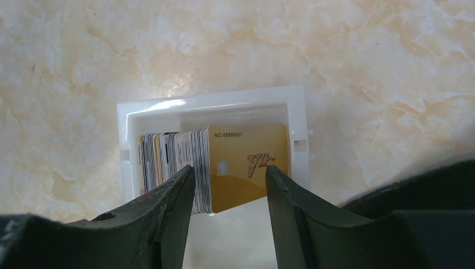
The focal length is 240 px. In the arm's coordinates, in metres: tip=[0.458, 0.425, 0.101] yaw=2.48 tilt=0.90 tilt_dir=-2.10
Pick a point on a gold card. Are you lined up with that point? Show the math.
Gold card: pixel (248, 147)
Where the gripper would land, going straight down: (231, 169)
Gap right in the picture ≈ 0.010 m
Gap up in the picture ≈ 0.013 m
Picture right, in the arm's axes = (cos(yaw), sin(yaw)) = (cos(2.48), sin(2.48)) = (-0.789, 0.614)
Picture up, in the arm's axes = (-sin(yaw), cos(yaw)) = (-0.614, -0.789)
Move = gap right × picture right + gap up × picture up = 0.010 × (-0.789, 0.614) + 0.013 × (-0.614, -0.789) = (-0.016, -0.004) m
New position = tip + move = (0.458, 0.425) + (-0.016, -0.004) = (0.442, 0.421) m
Distance to move = √((-0.016)² + (-0.004)²) = 0.016 m
Lined up (within 0.02 m)? 0.016 < 0.02, so yes
